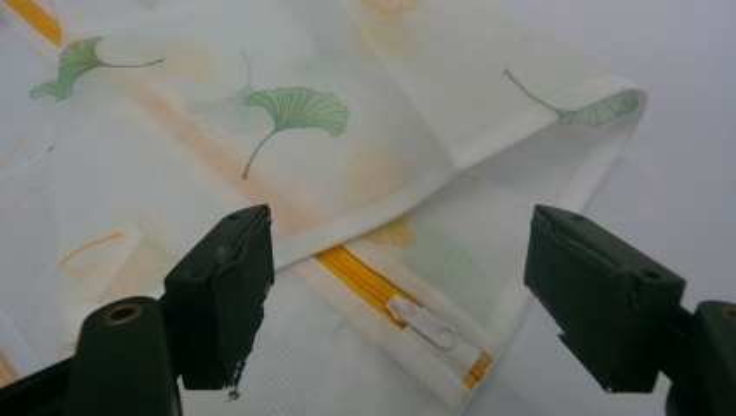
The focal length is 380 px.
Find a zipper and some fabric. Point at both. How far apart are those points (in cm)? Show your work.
Zipper: at (400, 307), depth ≈ 13.4 cm
Fabric: at (400, 118), depth ≈ 18.7 cm
Difference in the image plane ≈ 8.0 cm
Depth difference = 18.7 - 13.4 = 5.3 cm
Total distance = √(difference in the image plane² + depth difference²) = √(8.0² + 5.3²) = 9.6 cm
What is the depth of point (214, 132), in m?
0.182
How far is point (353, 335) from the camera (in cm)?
13.1
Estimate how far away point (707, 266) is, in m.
0.148
